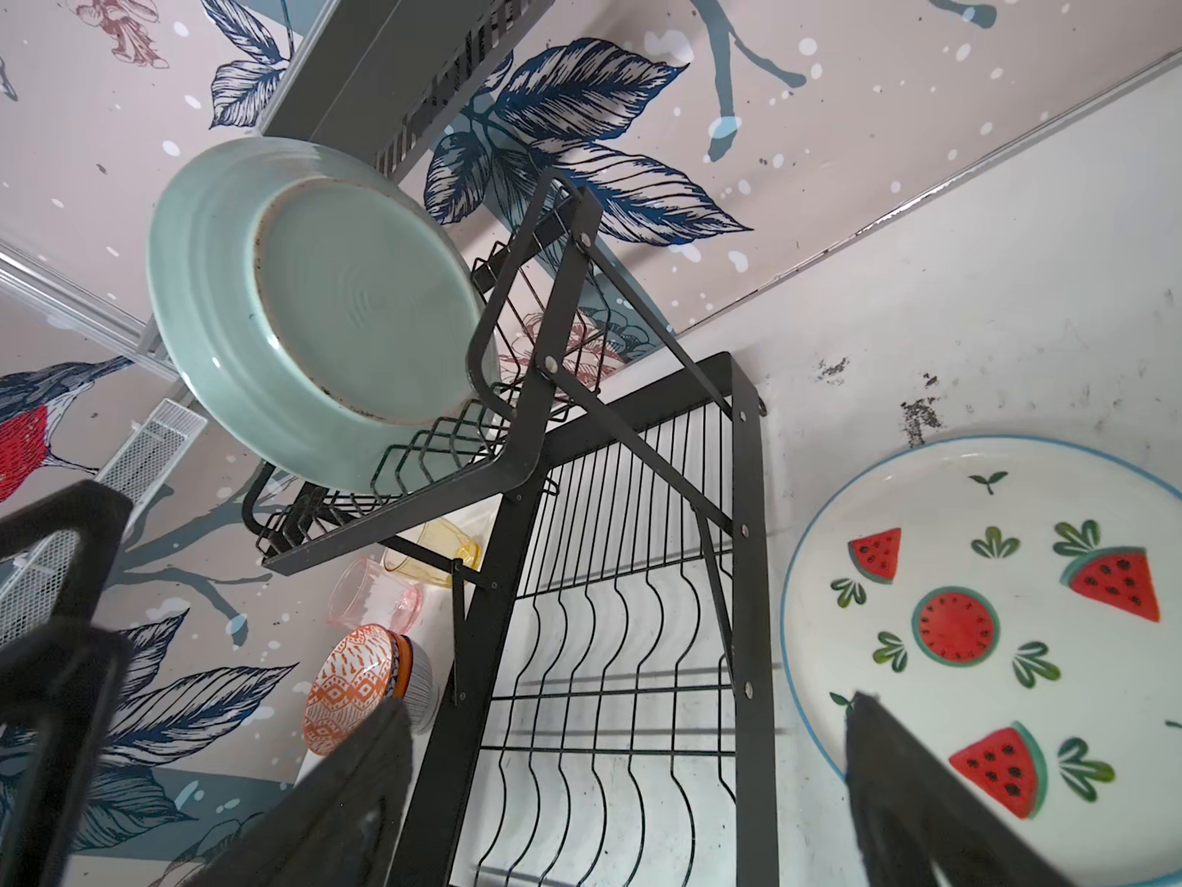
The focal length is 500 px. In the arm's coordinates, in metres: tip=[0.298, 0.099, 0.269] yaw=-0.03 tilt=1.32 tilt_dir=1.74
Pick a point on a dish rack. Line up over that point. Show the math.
Dish rack: at (598, 755)
Where the gripper would land: (946, 856)
Gap right in the picture: about -0.215 m
Gap up in the picture: about 0.074 m
Picture right, in the arm's axes = (cos(yaw), sin(yaw)) = (cos(-0.03), sin(-0.03)) = (1.000, -0.030)
Picture up, in the arm's axes = (-sin(yaw), cos(yaw)) = (0.030, 1.000)
Move = gap right * picture right + gap up * picture up = -0.215 * (1.000, -0.030) + 0.074 * (0.030, 1.000) = (-0.213, 0.080) m
Target = tip + move = (0.298, 0.099) + (-0.213, 0.080) = (0.085, 0.179) m
Length of the move = sqrt((-0.213)^2 + 0.080^2) = 0.228 m
Lined up already (within 0.02 m)? 0.228 >= 0.02, so no
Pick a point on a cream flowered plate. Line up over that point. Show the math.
Cream flowered plate: at (1016, 589)
Where the gripper would land: (946, 856)
Gap right in the picture: about 0.077 m
Gap up in the picture: about 0.098 m
Picture right, in the arm's axes = (cos(yaw), sin(yaw)) = (cos(-0.03), sin(-0.03)) = (1.000, -0.030)
Picture up, in the arm's axes = (-sin(yaw), cos(yaw)) = (0.030, 1.000)
Move = gap right * picture right + gap up * picture up = 0.077 * (1.000, -0.030) + 0.098 * (0.030, 1.000) = (0.080, 0.096) m
Target = tip + move = (0.298, 0.099) + (0.080, 0.096) = (0.378, 0.195) m
Length of the move = sqrt(0.080^2 + 0.096^2) = 0.125 m
Lined up already (within 0.02 m)? 0.125 >= 0.02, so no
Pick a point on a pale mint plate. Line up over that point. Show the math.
Pale mint plate: at (317, 306)
Where the gripper would land: (946, 856)
Gap right in the picture: about -0.140 m
Gap up in the picture: about 0.191 m
Picture right, in the arm's axes = (cos(yaw), sin(yaw)) = (cos(-0.03), sin(-0.03)) = (1.000, -0.030)
Picture up, in the arm's axes = (-sin(yaw), cos(yaw)) = (0.030, 1.000)
Move = gap right * picture right + gap up * picture up = -0.140 * (1.000, -0.030) + 0.191 * (0.030, 1.000) = (-0.134, 0.195) m
Target = tip + move = (0.298, 0.099) + (-0.134, 0.195) = (0.164, 0.294) m
Length of the move = sqrt((-0.134)^2 + 0.195^2) = 0.237 m
Lined up already (within 0.02 m)? 0.237 >= 0.02, so no
